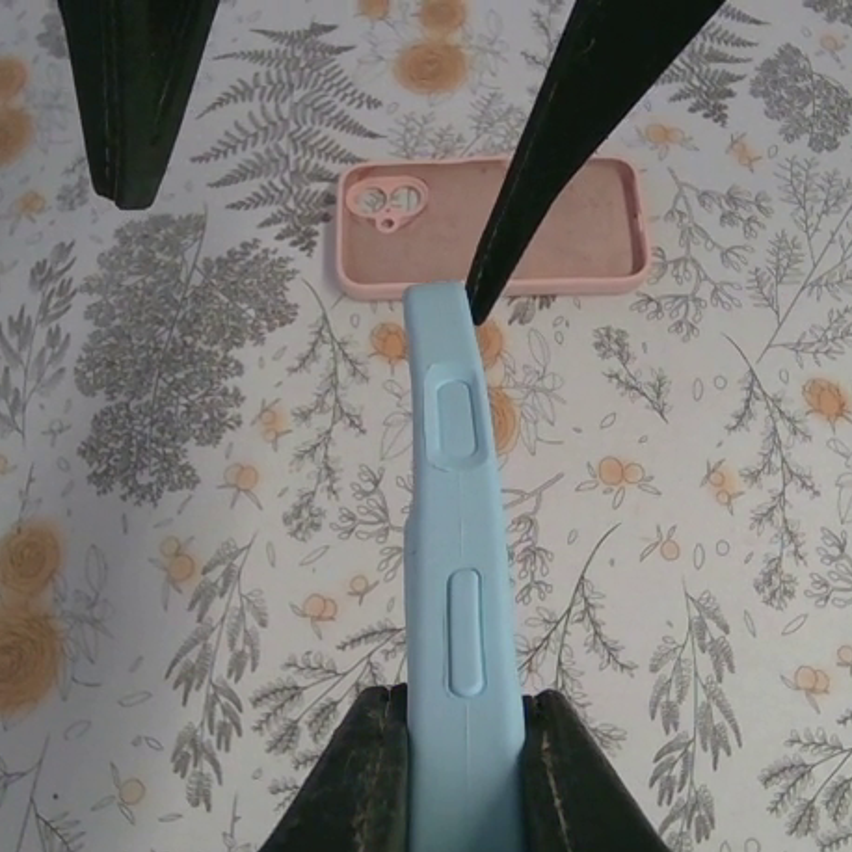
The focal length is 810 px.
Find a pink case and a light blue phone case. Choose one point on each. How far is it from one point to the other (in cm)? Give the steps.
Pink case: pixel (415, 205), depth ~ 41.0 cm
Light blue phone case: pixel (465, 692), depth ~ 8.4 cm
Difference across the image ~ 14.8 cm
Depth difference = 41.0 - 8.4 = 32.6 cm
Total distance = sqrt(difference across the image**2 + depth difference**2) = sqrt(14.8**2 + 32.6**2) = 35.8 cm
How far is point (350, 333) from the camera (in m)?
0.385
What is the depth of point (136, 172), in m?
0.163
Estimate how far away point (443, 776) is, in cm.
7.8
